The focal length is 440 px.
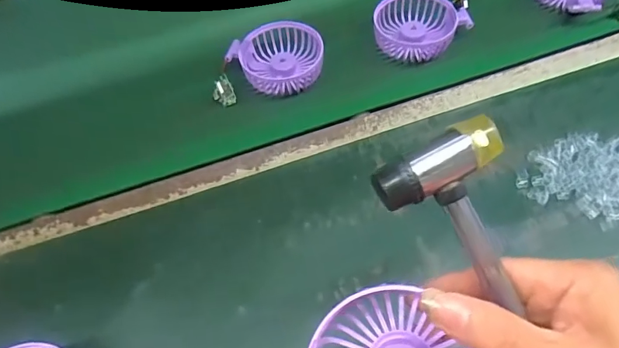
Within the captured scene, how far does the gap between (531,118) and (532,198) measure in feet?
0.302

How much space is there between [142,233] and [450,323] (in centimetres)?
28.3

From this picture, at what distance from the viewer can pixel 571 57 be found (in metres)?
0.465

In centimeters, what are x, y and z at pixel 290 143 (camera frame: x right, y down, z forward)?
(-1.9, -3.0, 43.3)

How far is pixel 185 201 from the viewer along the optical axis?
405 millimetres

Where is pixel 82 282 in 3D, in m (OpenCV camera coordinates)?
(-0.187, 0.090, 0.366)

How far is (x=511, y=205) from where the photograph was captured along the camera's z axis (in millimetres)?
375

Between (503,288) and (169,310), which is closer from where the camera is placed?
(503,288)

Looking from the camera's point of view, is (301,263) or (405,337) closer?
(405,337)

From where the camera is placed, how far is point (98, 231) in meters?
0.385

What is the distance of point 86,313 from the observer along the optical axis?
1.154 feet

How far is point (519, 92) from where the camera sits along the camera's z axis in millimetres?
441

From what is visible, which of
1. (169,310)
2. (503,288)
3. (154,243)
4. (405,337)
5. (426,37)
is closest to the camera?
(503,288)

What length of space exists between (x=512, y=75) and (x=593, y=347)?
0.339 metres

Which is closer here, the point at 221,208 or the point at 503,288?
the point at 503,288

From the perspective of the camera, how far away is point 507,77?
45.7 cm

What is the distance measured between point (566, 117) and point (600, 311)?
0.289 m

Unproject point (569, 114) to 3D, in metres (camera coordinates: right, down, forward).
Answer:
(0.248, -0.057, 0.424)

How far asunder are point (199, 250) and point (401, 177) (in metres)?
0.230

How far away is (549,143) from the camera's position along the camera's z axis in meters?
0.403

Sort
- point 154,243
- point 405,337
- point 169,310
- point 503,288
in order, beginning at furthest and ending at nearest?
1. point 154,243
2. point 169,310
3. point 405,337
4. point 503,288

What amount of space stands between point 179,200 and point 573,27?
0.486 meters

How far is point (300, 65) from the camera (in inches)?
18.80
